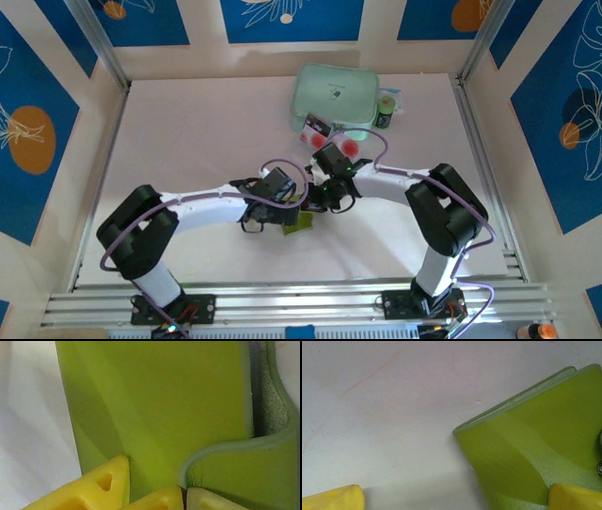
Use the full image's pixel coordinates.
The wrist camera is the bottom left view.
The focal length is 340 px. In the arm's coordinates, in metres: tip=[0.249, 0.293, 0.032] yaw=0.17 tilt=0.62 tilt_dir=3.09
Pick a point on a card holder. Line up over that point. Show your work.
Card holder: pixel (156, 391)
Where the gripper would land: (222, 469)
Gap right in the image ≈ -0.014 m
Gap up in the image ≈ 0.029 m
Image right, in the arm's axes = (cos(yaw), sin(yaw)) = (cos(0.17), sin(0.17)) = (0.986, 0.169)
Image up, in the arm's axes = (-sin(yaw), cos(yaw)) = (-0.169, 0.986)
Move = gap right × image right + gap up × image up = -0.014 × (0.986, 0.169) + 0.029 × (-0.169, 0.986) = (-0.019, 0.026) m
Target = tip + move = (0.249, 0.293) + (-0.019, 0.026) = (0.230, 0.319) m
Distance to move = √((-0.019)² + 0.026²) = 0.032 m
Already lined up (within 0.02 m)? 0.032 ≥ 0.02, so no
